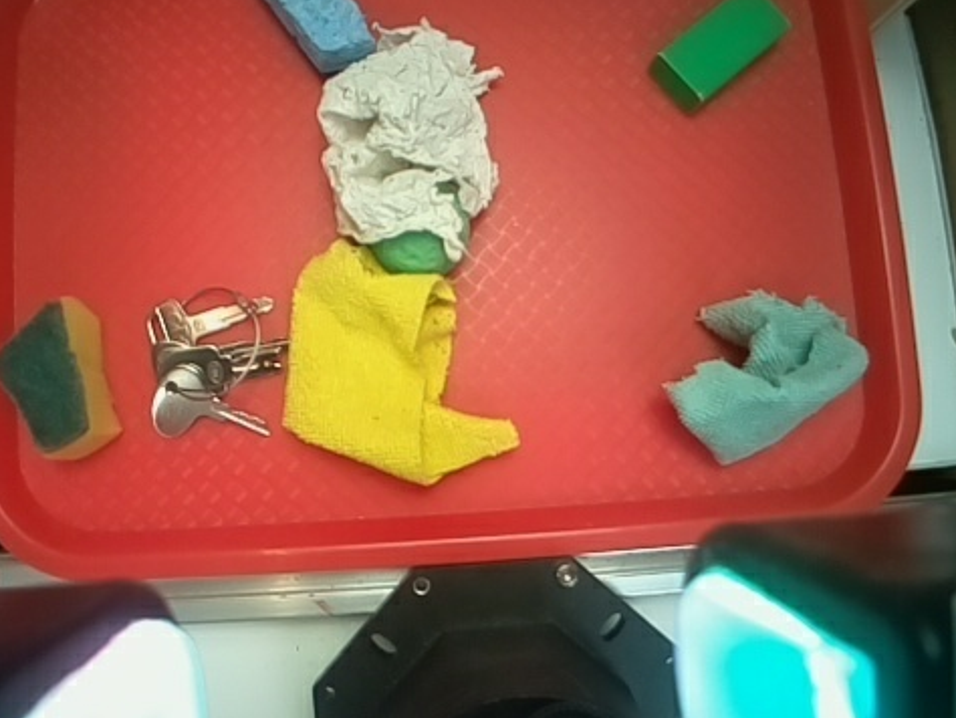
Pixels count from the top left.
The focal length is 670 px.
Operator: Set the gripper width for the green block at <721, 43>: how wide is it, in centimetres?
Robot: 3.0 centimetres
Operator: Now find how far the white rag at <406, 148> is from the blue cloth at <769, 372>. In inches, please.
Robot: 6.8 inches
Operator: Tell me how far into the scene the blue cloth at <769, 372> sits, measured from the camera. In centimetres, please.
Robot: 26.3 centimetres
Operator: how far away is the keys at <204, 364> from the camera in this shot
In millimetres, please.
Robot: 283 millimetres
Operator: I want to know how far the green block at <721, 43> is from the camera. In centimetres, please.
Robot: 29.2 centimetres
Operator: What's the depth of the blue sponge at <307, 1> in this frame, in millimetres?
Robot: 281 millimetres
